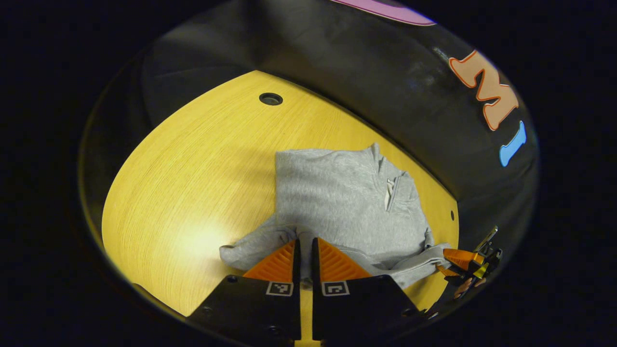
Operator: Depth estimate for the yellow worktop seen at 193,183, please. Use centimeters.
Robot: 16.0 cm
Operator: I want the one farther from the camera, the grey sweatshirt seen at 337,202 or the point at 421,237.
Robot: the point at 421,237
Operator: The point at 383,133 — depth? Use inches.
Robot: 15.4 in
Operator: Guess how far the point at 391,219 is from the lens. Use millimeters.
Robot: 238 mm
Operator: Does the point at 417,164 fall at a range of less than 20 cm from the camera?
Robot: no
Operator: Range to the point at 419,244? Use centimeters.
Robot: 23.1 cm
